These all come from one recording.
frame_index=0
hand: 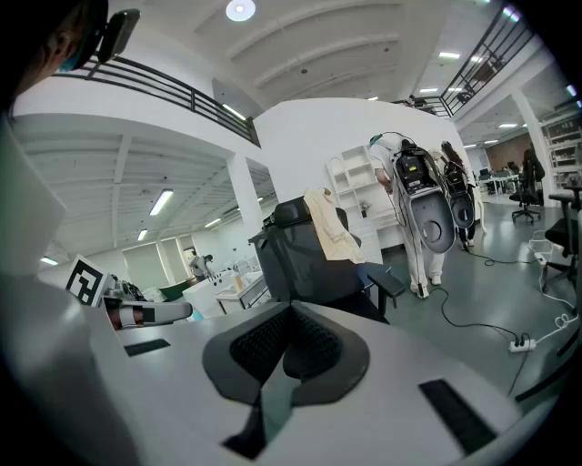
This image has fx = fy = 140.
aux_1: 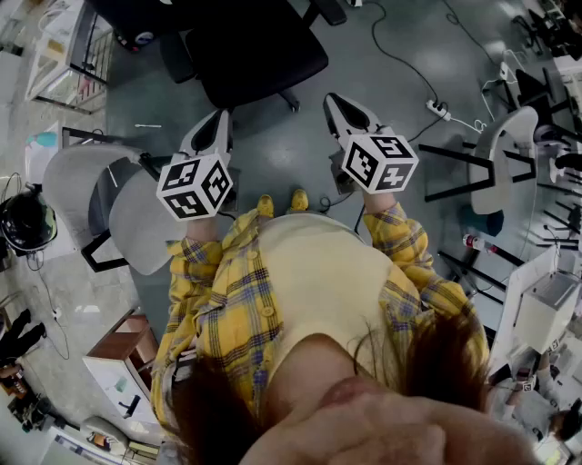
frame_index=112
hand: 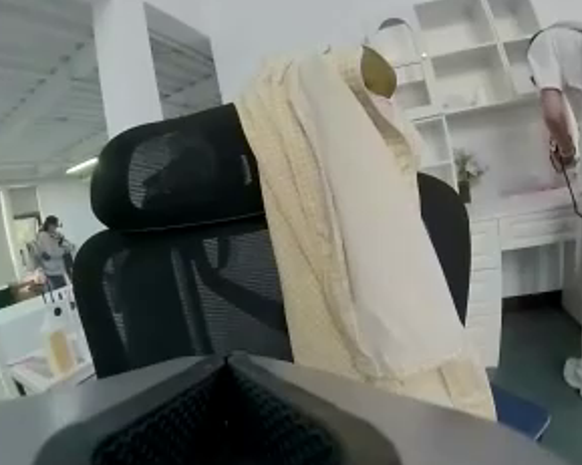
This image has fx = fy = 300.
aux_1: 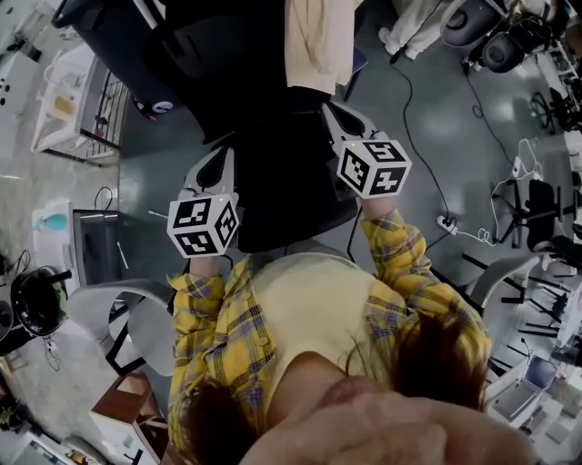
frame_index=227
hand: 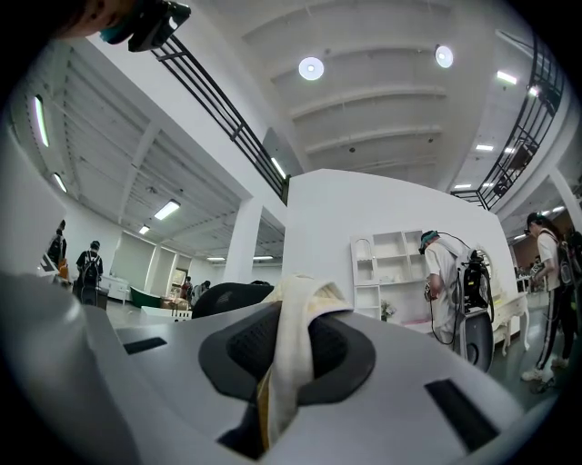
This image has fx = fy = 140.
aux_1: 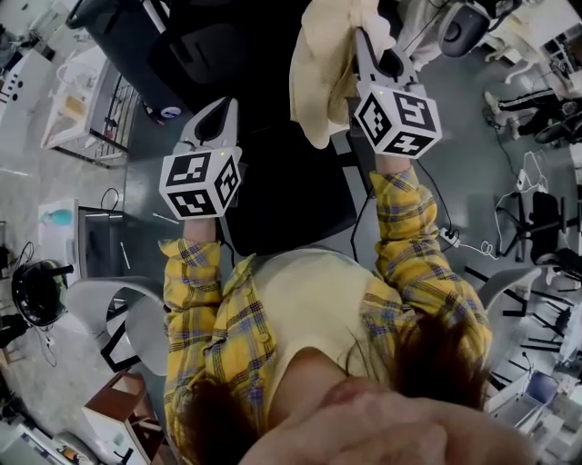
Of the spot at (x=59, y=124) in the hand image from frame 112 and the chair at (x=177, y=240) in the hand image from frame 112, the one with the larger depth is the spot at (x=59, y=124) in the hand image from frame 112.
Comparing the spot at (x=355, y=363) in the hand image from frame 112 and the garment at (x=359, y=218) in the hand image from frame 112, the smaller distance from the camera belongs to the garment at (x=359, y=218) in the hand image from frame 112.
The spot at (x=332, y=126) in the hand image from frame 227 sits 376 cm from the camera.
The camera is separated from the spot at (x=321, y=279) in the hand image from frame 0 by 80 cm.
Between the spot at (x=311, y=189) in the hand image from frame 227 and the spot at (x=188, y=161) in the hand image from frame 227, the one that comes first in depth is the spot at (x=188, y=161) in the hand image from frame 227.
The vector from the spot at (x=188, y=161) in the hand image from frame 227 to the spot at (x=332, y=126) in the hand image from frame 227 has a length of 439 cm.
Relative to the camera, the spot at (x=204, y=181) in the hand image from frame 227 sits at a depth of 184 cm.
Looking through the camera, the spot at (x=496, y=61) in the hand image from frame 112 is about 145 cm away.
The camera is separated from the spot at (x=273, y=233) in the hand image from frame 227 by 326 cm.
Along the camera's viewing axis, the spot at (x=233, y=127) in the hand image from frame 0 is 223 cm out.
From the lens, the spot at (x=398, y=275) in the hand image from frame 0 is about 148 cm away.
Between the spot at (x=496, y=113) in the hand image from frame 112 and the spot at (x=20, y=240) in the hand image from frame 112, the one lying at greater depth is the spot at (x=20, y=240) in the hand image from frame 112.
